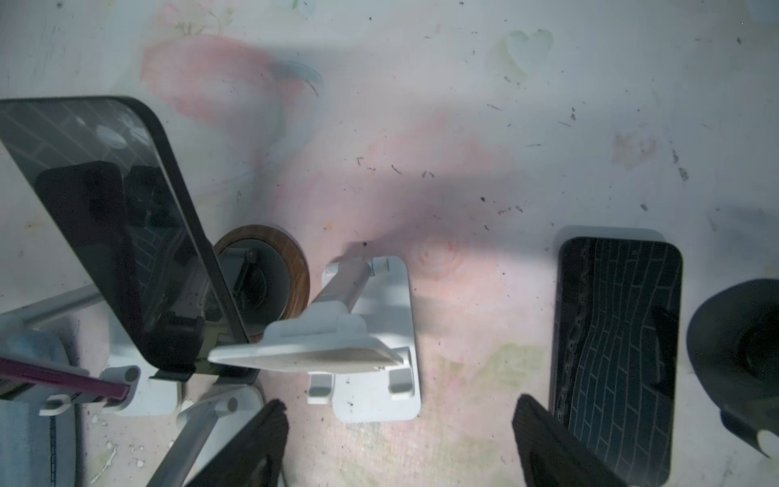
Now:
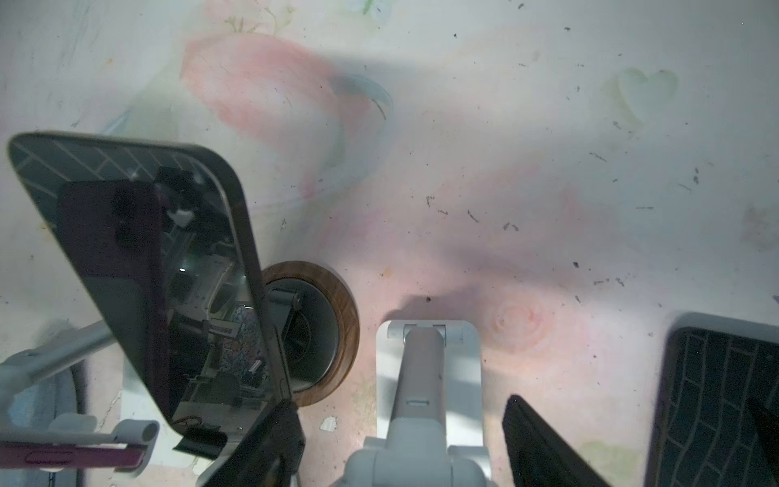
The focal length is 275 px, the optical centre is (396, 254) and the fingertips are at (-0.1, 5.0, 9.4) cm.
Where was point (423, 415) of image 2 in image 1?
[330, 299]
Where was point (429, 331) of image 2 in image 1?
[358, 262]
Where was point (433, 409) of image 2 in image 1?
[341, 297]
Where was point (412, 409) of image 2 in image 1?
[323, 298]
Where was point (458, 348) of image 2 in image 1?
[386, 277]
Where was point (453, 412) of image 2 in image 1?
[389, 332]
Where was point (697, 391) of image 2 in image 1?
[583, 286]
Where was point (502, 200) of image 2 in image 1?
[419, 153]
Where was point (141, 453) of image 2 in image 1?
[125, 388]
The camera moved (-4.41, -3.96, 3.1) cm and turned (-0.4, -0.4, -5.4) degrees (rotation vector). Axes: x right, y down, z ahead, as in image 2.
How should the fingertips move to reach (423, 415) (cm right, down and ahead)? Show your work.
In image 1: (330, 299)
Lens distortion: small
With the camera's turn undone = (330, 299) rotated by (0.4, 0.4, 5.4) degrees = (328, 291)
Disparity in y = 291 - 415 = -124 px
Pixels from centre = 291 - 254 = 37 px
Depth = (focal length × move down - pixels from centre × move ahead) / disparity = (275 × (-3.96) - 37 × 3.1) / (-124) = (-1089 - 114.7) / (-124) = -1203.7 / (-124) = 9.7 cm
Right of the camera ≈ 0.9 cm
Down from the camera ≈ 5.3 cm
From the fingertips = (right, down, depth) - fingertips = (0.9, 5.3, 9.7) - (-0.1, 5.0, 9.4) = (1.0, 0.3, 0.3) cm
Between the fingers? yes
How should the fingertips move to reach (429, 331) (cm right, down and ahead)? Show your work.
In image 1: (358, 262)
Lens distortion: small
With the camera's turn undone = (358, 262) rotated by (0.4, 0.4, 5.4) degrees = (359, 257)
Disparity in y = 257 - 331 = -74 px
Pixels from centre = 257 - 254 = 3 px
Depth = (focal length × move down - pixels from centre × move ahead) / disparity = (275 × (-3.96) - 3 × 3.1) / (-74) = (-1089 - 9.3) / (-74) = -1098.3 / (-74) = 14.8 cm
Right of the camera ≈ 1.8 cm
Down from the camera ≈ 3.9 cm
From the fingertips = (right, down, depth) - fingertips = (1.8, 3.9, 14.8) - (-0.1, 5.0, 9.4) = (1.9, -1.1, 5.4) cm
Between the fingers? no
